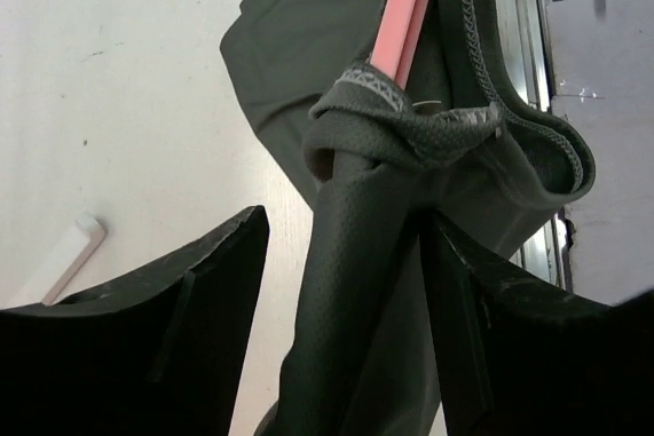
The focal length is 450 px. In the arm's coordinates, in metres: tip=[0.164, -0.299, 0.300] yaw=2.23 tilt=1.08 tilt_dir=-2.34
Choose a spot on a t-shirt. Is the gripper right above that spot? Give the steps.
T-shirt: at (367, 256)
Where the gripper would land: (432, 239)
Gap right in the picture ≈ 0.019 m, ignoring height (the point only appears left of the landing spot because of the viewpoint)
Gap up in the picture ≈ -0.012 m
Picture right, in the arm's axes = (cos(yaw), sin(yaw)) = (cos(2.23), sin(2.23)) = (-0.612, 0.790)
Picture up, in the arm's axes = (-sin(yaw), cos(yaw)) = (-0.790, -0.612)
Move = gap right · picture right + gap up · picture up = 0.019 · (-0.612, 0.790) + (-0.012) · (-0.790, -0.612) = (-0.002, 0.022) m
Goal = tip + move = (0.164, -0.299) + (-0.002, 0.022) = (0.162, -0.277) m
Distance to move = √((-0.002)² + 0.022²) = 0.022 m
Lined up (within 0.02 m)? 0.022 ≥ 0.02, so no
